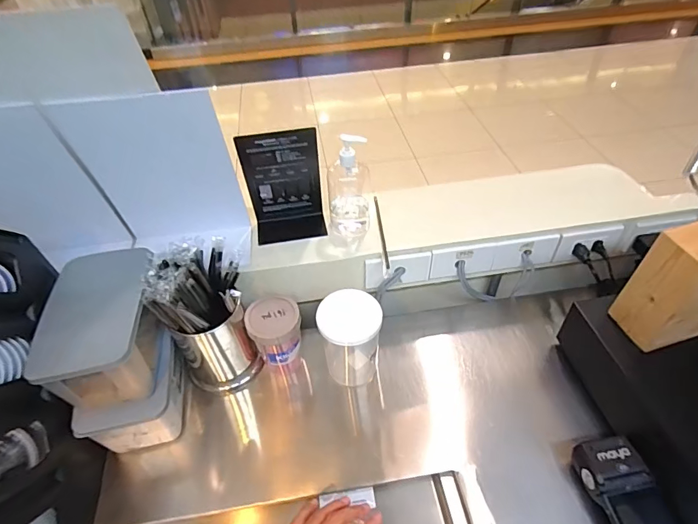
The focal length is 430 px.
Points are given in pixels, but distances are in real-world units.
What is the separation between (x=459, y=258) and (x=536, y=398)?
268mm

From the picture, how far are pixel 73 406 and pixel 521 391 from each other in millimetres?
689

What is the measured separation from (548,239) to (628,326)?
200 millimetres

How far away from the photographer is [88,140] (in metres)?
0.66

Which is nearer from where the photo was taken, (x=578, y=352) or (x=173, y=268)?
(x=173, y=268)

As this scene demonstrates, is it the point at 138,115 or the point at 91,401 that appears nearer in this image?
the point at 91,401

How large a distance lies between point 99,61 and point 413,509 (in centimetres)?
82.6

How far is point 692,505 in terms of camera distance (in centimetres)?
53.4

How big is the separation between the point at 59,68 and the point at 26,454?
478 mm

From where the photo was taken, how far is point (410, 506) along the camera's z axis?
2.511 ft

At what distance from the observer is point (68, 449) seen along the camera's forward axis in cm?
57.6

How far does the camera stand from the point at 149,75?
1.716 feet

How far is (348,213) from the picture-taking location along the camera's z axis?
0.79m

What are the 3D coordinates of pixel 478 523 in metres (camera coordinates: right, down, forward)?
(0.182, 0.367, 0.602)

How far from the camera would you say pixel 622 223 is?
2.559 ft

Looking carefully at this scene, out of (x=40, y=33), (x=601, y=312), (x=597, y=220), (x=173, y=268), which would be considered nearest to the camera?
(x=40, y=33)

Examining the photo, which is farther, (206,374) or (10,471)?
(206,374)

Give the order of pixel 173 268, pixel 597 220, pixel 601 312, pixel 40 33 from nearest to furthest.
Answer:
pixel 40 33
pixel 173 268
pixel 601 312
pixel 597 220

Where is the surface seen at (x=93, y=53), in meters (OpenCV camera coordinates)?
(-0.289, -0.235, 0.483)

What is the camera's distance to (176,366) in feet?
2.31

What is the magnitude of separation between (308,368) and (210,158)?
0.47 meters

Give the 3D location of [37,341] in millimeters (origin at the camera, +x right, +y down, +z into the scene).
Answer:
(-402, 103, 552)

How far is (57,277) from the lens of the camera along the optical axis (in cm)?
62.5
